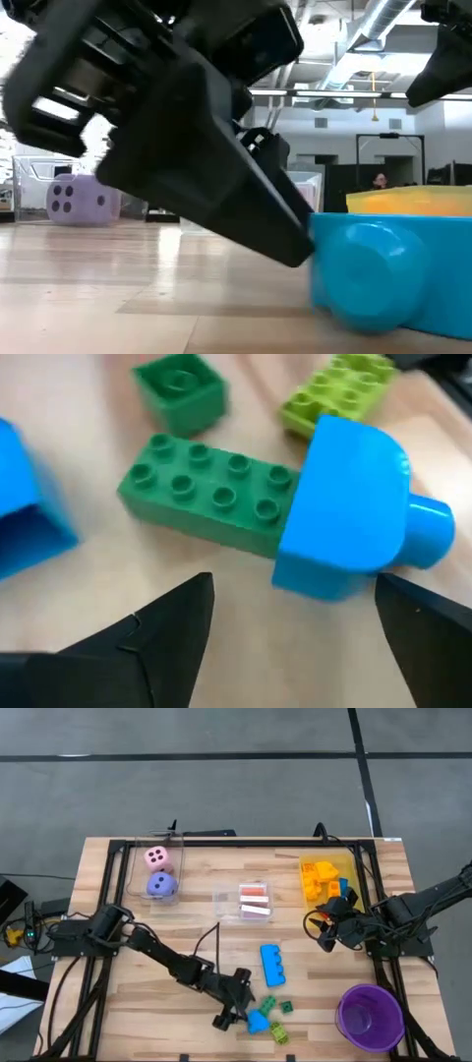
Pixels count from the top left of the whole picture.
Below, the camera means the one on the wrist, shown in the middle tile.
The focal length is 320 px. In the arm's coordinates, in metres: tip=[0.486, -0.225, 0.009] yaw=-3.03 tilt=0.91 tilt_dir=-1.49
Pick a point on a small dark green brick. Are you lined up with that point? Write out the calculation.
Small dark green brick: at (180, 390)
Where the gripper would land if lowered straight down: (298, 589)
Gap right in the picture ≈ -0.051 m
Gap up in the picture ≈ 0.087 m
Picture right, in the arm's axes = (cos(yaw), sin(yaw)) = (cos(-3.03), sin(-3.03)) = (-0.994, -0.111)
Picture up, in the arm's axes = (-sin(yaw), cos(yaw)) = (0.111, -0.994)
Move = gap right · picture right + gap up · picture up = -0.051 · (-0.994, -0.111) + 0.087 · (0.111, -0.994) = (0.060, -0.081) m
Target = tip + move = (0.486, -0.225) + (0.060, -0.081) = (0.546, -0.306) m
Distance to move = √(0.060² + (-0.081)²) = 0.101 m
Lined up (within 0.02 m)? 0.101 ≥ 0.02, so no
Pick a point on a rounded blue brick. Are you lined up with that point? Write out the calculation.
Rounded blue brick: at (346, 536)
Where the gripper would land if lowered straight down: (298, 589)
Gap right in the picture ≈ 0.011 m
Gap up in the picture ≈ 0.005 m
Picture right, in the arm's axes = (cos(yaw), sin(yaw)) = (cos(-3.03), sin(-3.03)) = (-0.994, -0.111)
Picture up, in the arm's axes = (-sin(yaw), cos(yaw)) = (0.111, -0.994)
Move = gap right · picture right + gap up · picture up = 0.011 · (-0.994, -0.111) + 0.005 · (0.111, -0.994) = (-0.010, -0.006) m
Target = tip + move = (0.486, -0.225) + (-0.010, -0.006) = (0.476, -0.231) m
Distance to move = √((-0.010)² + (-0.006)²) = 0.012 m
Lined up (within 0.02 m)? 0.012 < 0.02, so yes
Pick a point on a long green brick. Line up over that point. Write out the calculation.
Long green brick: at (211, 493)
Where the gripper would land if lowered straight down: (298, 589)
Gap right in the picture ≈ -0.031 m
Gap up in the picture ≈ 0.034 m
Picture right, in the arm's axes = (cos(yaw), sin(yaw)) = (cos(-3.03), sin(-3.03)) = (-0.994, -0.111)
Picture up, in the arm's axes = (-sin(yaw), cos(yaw)) = (0.111, -0.994)
Move = gap right · picture right + gap up · picture up = -0.031 · (-0.994, -0.111) + 0.034 · (0.111, -0.994) = (0.035, -0.030) m
Target = tip + move = (0.486, -0.225) + (0.035, -0.030) = (0.521, -0.255) m
Distance to move = √(0.035² + (-0.030)²) = 0.046 m
Lined up before moving (within 0.02 m)? 0.046 ≥ 0.02, so no
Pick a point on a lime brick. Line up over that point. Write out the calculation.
Lime brick: at (341, 388)
Where the gripper would land if lowered straight down: (298, 589)
Gap right in the picture ≈ 0.024 m
Gap up in the picture ≈ 0.096 m
Picture right, in the arm's axes = (cos(yaw), sin(yaw)) = (cos(-3.03), sin(-3.03)) = (-0.994, -0.111)
Picture up, in the arm's axes = (-sin(yaw), cos(yaw)) = (0.111, -0.994)
Move = gap right · picture right + gap up · picture up = 0.024 · (-0.994, -0.111) + 0.096 · (0.111, -0.994) = (-0.013, -0.098) m
Target = tip + move = (0.486, -0.225) + (-0.013, -0.098) = (0.473, -0.323) m
Distance to move = √((-0.013)² + (-0.098)²) = 0.099 m
Lined up before moving (within 0.02 m)? 0.099 ≥ 0.02, so no
